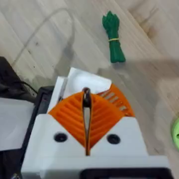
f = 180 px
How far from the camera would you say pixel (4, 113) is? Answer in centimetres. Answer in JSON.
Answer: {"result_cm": 19.1}
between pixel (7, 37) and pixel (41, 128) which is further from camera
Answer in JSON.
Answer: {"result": "pixel (7, 37)"}
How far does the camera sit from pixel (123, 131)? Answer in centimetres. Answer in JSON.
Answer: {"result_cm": 12.2}
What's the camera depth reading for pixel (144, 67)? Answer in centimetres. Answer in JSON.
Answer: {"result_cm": 37.3}
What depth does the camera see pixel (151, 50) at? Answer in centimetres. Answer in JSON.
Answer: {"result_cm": 36.6}
